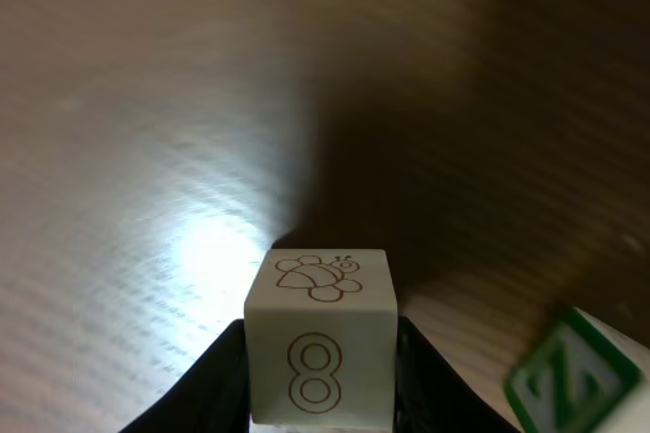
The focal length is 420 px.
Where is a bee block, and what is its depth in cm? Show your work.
Location: (322, 304)
Edges: (247, 338), (395, 338)
Apparent span = 395 − 247 = 148 px
Physical span ≈ 2.9 cm
Depth = focal length × physical span / apparent span = 420 × 2.9 / 148 = 8.2 cm
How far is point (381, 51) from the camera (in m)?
0.094
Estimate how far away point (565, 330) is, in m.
0.104
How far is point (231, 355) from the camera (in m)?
0.075
